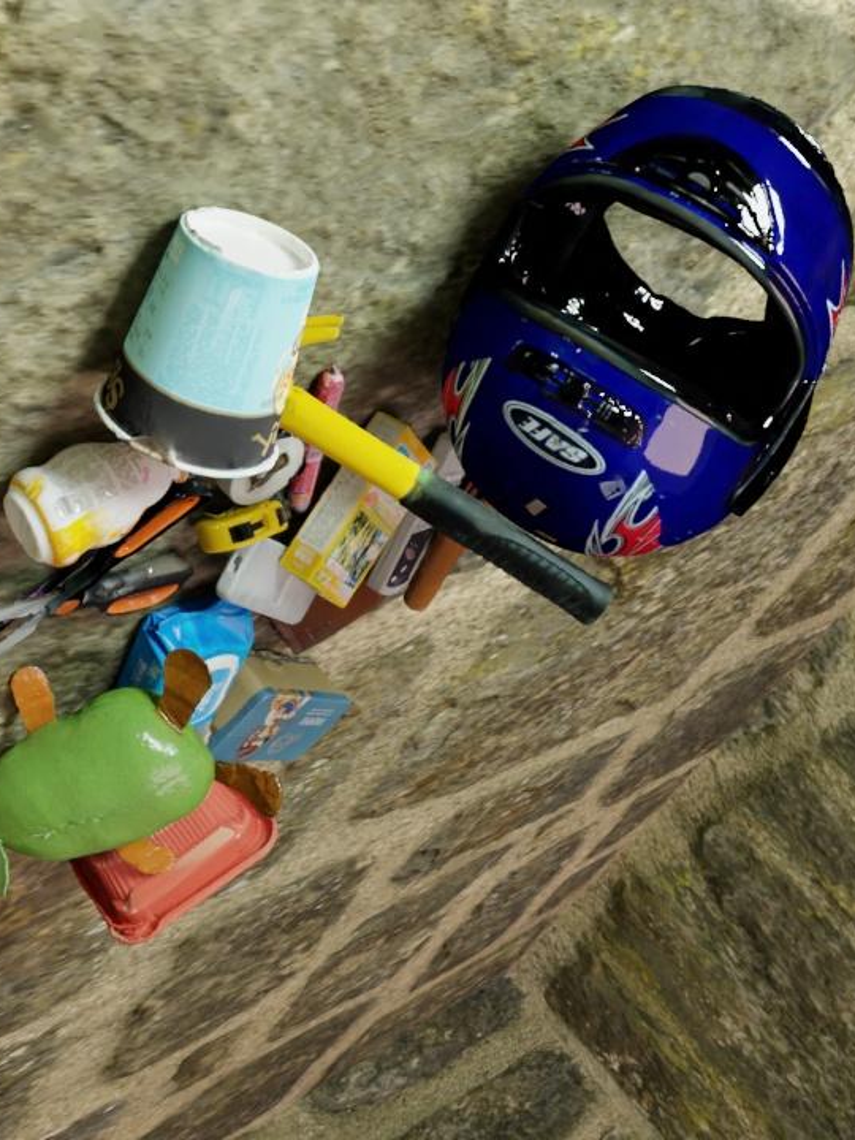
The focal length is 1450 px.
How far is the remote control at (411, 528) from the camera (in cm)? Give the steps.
Edge pixels: (450, 441), (379, 594)
Physical span across the view ~ 14.0 cm
Span in the image = sqrt((450 - 379)**2 + (594 - 441)**2) = 169 px
Depth = focal length * physical span / span in the image = 1450 * 14.0 / 169 = 120.1 cm
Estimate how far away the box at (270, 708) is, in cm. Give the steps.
Edge pixels: (219, 708), (349, 707)
Physical span across the view ~ 11.7 cm
Span in the image = sqrt((349 - 219)**2 + (708 - 707)**2) = 130 px
Depth = focal length * physical span / span in the image = 1450 * 11.7 / 130 = 130.5 cm
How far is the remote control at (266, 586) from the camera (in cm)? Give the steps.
Edge pixels: (228, 559), (313, 601)
Physical span across the view ~ 7.2 cm
Span in the image = sqrt((313 - 228)**2 + (601 - 559)**2) = 95 px
Depth = focal length * physical span / span in the image = 1450 * 7.2 / 95 = 109.9 cm
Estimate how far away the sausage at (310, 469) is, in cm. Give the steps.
Edge pixels: (334, 366), (292, 513)
Physical span across the view ~ 11.0 cm
Span in the image = sqrt((334 - 292)**2 + (513 - 366)**2) = 153 px
Depth = focal length * physical span / span in the image = 1450 * 11.0 / 153 = 104.2 cm
